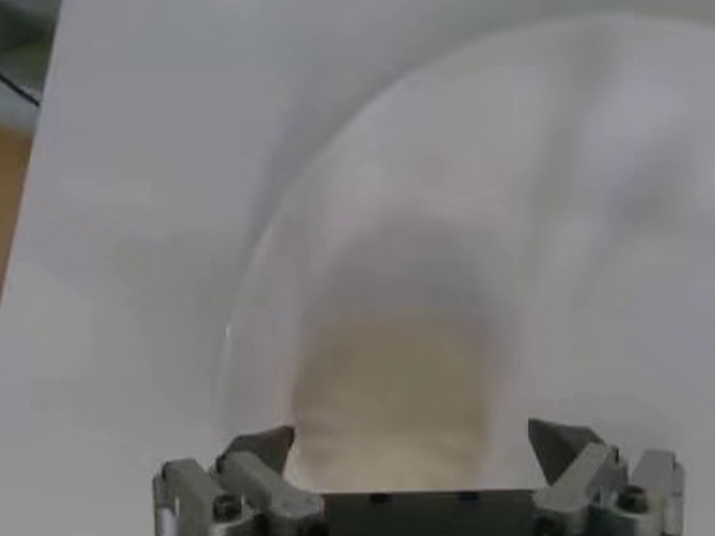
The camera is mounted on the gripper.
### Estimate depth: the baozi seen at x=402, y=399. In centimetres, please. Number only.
26.3

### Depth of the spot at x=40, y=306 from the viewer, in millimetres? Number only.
282

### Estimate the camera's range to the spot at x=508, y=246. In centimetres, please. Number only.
26.1

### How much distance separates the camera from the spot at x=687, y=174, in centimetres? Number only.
25.0

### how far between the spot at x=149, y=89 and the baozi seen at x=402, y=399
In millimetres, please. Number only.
173

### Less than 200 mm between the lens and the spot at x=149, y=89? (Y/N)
N

